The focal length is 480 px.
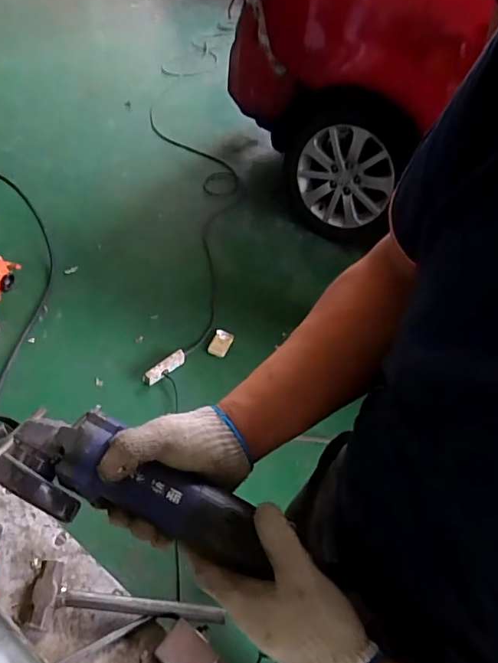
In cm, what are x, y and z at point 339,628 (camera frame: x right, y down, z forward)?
(6.2, 22.0, 35.3)

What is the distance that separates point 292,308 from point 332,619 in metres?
1.743

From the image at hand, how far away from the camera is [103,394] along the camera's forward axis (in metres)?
1.610

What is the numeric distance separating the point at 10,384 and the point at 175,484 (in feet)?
4.465

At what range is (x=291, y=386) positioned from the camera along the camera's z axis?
1.441 feet

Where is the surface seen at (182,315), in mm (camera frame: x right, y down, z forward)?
(-298, -53, 1977)

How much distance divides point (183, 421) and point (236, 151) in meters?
2.625

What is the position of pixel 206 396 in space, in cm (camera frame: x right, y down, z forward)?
(-17.7, 25.2, 175.7)

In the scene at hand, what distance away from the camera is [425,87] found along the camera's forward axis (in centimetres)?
199.6

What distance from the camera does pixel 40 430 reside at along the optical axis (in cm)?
39.5

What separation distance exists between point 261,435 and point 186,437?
0.235ft

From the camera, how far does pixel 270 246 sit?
7.491 ft

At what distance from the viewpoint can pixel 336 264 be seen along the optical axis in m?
2.203

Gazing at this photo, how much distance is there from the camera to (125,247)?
2.128 m

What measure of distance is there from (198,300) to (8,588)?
1451mm

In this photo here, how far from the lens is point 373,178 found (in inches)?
82.79

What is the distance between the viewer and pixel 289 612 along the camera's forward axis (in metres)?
0.356
